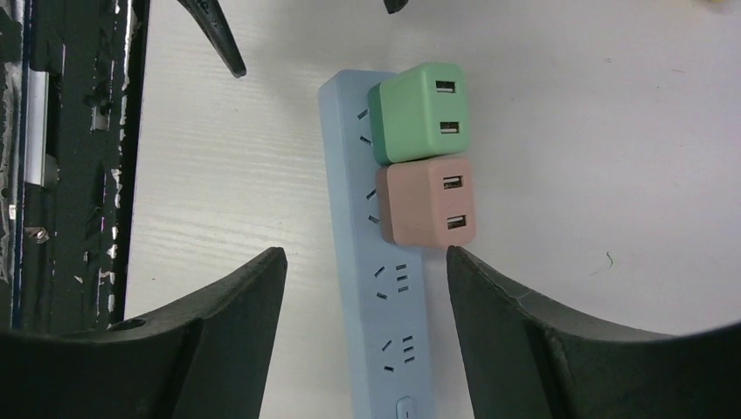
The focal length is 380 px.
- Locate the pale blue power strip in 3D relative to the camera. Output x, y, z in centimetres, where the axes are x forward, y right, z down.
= 20.0, 0.6, 2.9
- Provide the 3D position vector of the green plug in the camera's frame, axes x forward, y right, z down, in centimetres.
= 16.5, 2.2, -4.5
